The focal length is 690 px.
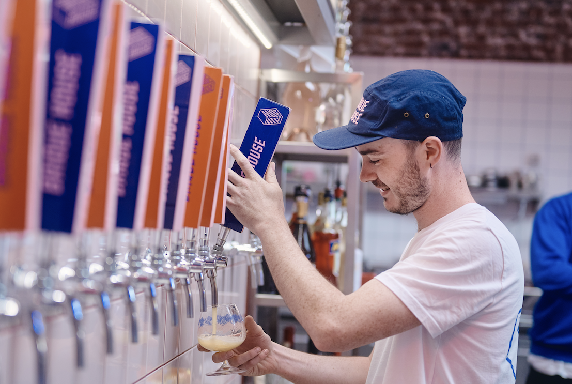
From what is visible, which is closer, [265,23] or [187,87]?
[187,87]

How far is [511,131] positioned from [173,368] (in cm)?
431

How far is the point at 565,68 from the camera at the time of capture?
5322 millimetres

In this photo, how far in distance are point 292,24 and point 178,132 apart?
1637mm

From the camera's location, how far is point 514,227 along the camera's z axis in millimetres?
5222

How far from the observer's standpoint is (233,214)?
4.46ft

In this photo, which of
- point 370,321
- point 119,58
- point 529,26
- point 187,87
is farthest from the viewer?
point 529,26

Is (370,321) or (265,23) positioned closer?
(370,321)

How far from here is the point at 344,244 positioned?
94.6 inches

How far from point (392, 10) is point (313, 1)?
11.9 feet

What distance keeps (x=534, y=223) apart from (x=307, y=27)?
142cm

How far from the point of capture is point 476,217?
4.65 ft

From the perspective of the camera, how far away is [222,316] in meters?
1.42

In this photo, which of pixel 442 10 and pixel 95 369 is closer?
pixel 95 369

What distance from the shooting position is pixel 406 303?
1310 millimetres

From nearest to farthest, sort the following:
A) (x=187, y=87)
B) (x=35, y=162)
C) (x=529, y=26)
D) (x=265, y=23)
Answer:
(x=35, y=162), (x=187, y=87), (x=265, y=23), (x=529, y=26)

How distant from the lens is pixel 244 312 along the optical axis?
2.48m

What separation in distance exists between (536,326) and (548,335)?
9 cm

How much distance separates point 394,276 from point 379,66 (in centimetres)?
430

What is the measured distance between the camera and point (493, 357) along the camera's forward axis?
1407mm

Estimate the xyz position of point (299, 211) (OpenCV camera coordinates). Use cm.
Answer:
(5, 7, 238)

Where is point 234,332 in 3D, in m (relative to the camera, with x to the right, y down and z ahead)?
(-0.11, 0.29, 1.43)

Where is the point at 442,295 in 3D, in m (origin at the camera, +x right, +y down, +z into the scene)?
(0.30, 0.20, 1.34)
